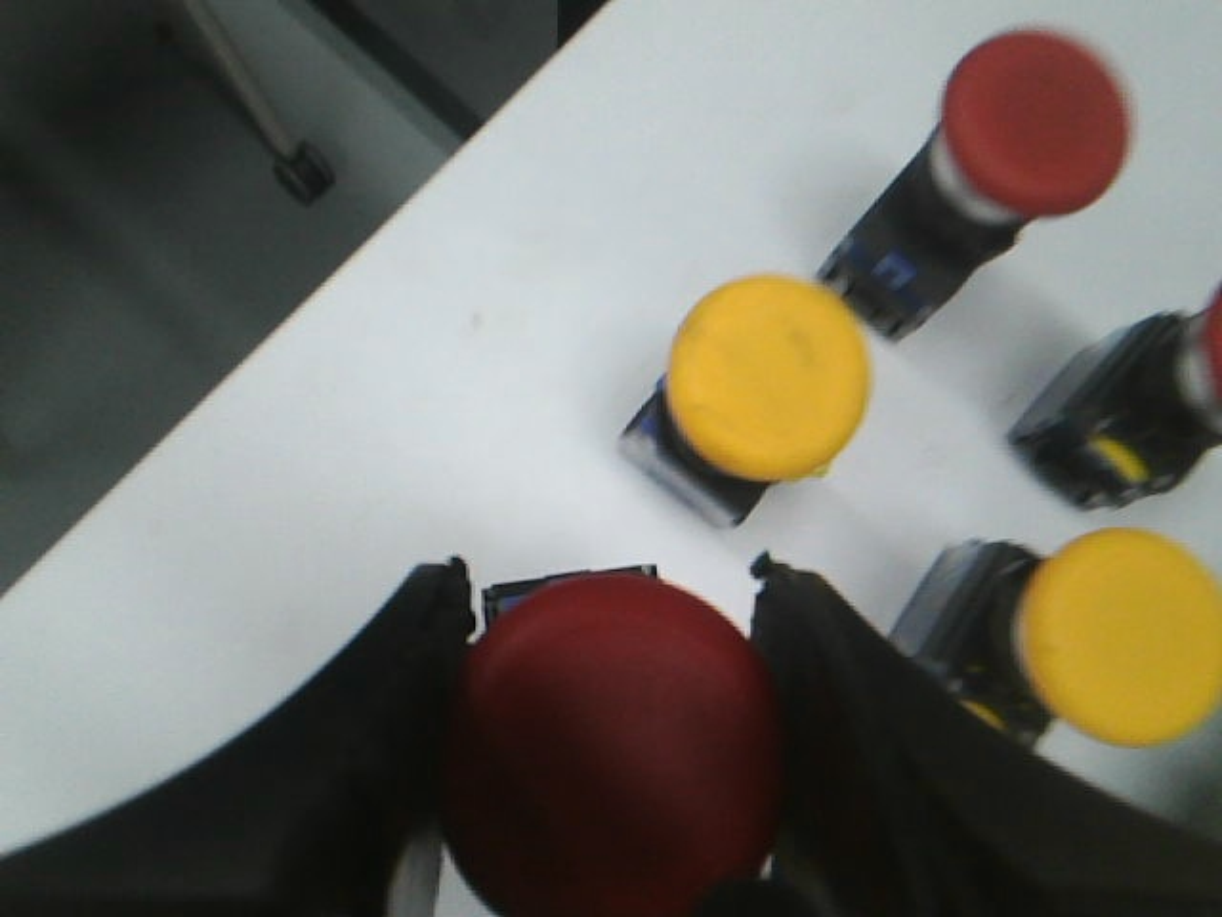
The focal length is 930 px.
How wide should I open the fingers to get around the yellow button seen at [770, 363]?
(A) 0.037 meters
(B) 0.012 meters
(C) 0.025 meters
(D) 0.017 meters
(A) 0.037 meters
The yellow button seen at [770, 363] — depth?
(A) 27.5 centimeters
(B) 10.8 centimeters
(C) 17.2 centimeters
(C) 17.2 centimeters
